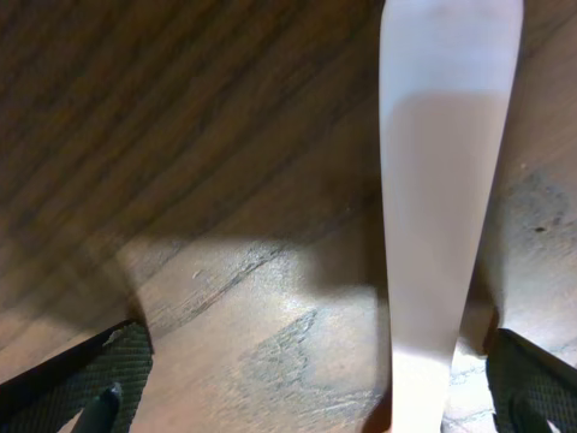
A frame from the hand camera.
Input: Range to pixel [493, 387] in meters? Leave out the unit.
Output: 0.098
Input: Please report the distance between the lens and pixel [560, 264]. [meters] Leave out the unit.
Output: 0.083
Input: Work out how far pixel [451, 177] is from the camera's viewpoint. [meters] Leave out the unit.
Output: 0.068
